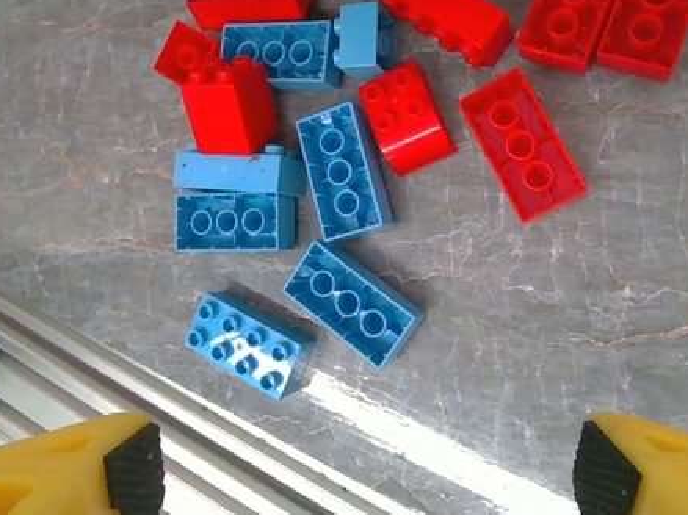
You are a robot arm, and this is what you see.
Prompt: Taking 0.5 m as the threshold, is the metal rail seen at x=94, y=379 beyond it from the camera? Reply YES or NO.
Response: NO

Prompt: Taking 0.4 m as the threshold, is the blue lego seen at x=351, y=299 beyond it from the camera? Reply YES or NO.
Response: NO

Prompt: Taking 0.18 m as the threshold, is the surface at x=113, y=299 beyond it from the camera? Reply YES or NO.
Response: YES

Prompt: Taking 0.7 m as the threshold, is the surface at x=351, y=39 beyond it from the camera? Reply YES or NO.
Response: NO

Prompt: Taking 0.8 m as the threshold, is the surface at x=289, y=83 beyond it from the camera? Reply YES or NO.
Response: NO

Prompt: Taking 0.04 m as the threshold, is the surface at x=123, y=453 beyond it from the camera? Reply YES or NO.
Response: YES

